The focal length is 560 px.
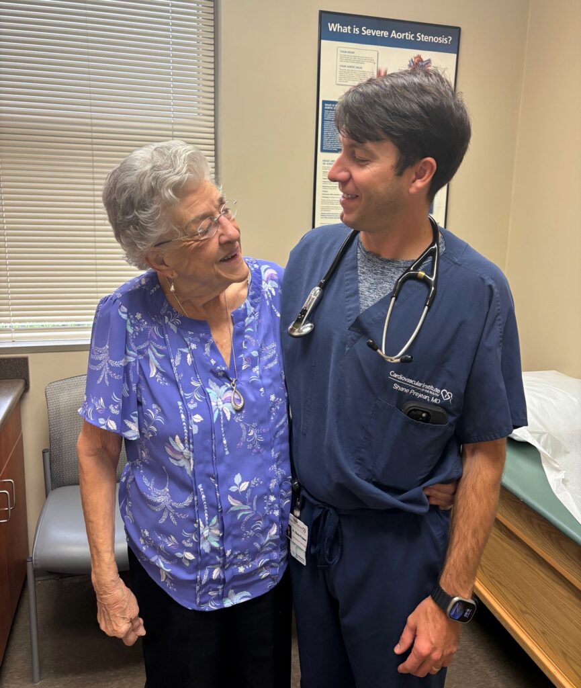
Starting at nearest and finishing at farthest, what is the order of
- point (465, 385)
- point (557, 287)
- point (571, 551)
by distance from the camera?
point (465, 385)
point (571, 551)
point (557, 287)

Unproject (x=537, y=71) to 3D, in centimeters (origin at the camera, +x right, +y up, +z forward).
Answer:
(112, 124, 254)

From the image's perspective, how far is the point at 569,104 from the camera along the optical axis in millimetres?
2340

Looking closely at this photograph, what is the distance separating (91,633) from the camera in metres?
2.20

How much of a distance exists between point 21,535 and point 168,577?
1480mm

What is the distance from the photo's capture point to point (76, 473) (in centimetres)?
236

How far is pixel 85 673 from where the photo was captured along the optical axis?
1.99m

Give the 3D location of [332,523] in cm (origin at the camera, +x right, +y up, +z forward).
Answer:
(9, -37, 114)

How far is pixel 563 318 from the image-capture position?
2406mm

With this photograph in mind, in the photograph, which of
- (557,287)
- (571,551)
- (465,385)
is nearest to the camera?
(465,385)

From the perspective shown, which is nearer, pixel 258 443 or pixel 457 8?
pixel 258 443

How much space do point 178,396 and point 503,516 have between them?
4.26ft

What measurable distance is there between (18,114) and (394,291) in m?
1.94

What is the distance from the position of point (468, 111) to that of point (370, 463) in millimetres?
680

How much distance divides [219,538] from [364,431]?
0.38m

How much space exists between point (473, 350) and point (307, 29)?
6.33 ft

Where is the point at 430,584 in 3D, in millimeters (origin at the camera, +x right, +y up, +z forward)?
(289, -495, 1148)

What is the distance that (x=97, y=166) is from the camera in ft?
7.75

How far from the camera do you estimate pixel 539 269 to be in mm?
2549

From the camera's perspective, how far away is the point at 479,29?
101 inches

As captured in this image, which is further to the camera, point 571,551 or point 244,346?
point 571,551

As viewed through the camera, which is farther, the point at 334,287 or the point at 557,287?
the point at 557,287

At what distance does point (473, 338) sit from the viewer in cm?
103
